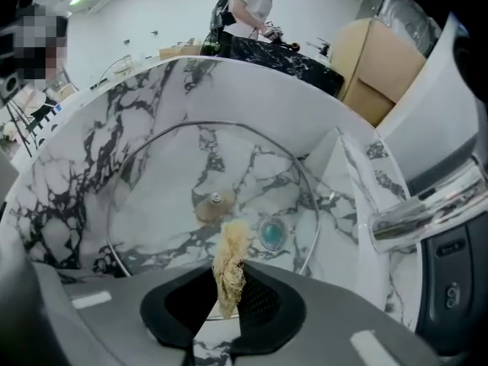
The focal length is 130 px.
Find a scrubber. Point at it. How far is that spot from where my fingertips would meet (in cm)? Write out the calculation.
Where the fingertips would meet: at (220, 259), depth ≈ 10.7 cm
Scrubber: at (232, 262), depth ≈ 8.7 cm
Ahead = object depth - fingertip depth = 8.7 - 10.7 = -2.0 cm
Right of the fingertips ≈ 1.0 cm
Down from the fingertips ≈ -0.7 cm
Total distance = √(ahead² + right² + down²) = √((-2.0)² + 1.0² + (-0.7)²) = 2.3 cm
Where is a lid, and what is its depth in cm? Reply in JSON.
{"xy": [211, 202], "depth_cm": 18.9}
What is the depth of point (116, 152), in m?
0.15
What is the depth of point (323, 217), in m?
0.16
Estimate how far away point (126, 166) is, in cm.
17.7
